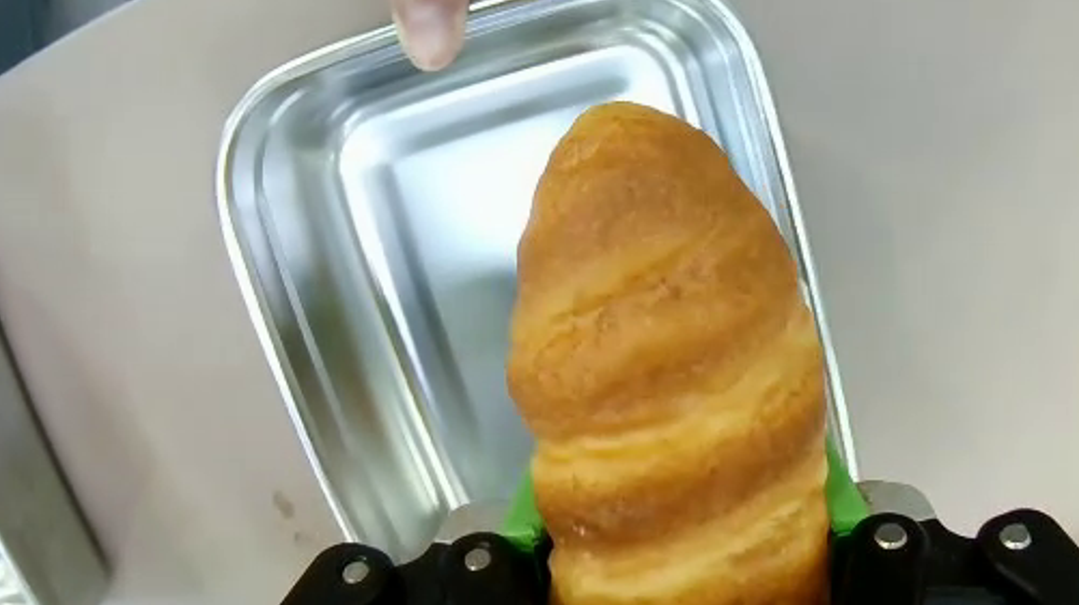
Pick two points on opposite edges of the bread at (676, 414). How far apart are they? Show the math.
Actual span ≈ 4.3 cm
Opposite edges: (527, 419), (824, 410)
Apparent span = √((824 - 527)² + (419 - 410)²) = 297 px
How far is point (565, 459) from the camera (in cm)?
10.6
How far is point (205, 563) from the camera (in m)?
0.243
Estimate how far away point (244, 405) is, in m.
0.230
